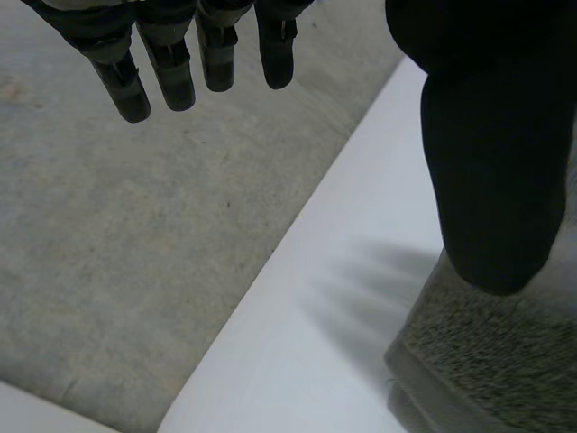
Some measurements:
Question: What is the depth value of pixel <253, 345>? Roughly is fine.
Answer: approximately 41 cm

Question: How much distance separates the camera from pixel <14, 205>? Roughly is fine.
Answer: approximately 46 cm

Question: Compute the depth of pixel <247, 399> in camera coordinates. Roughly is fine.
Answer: approximately 34 cm

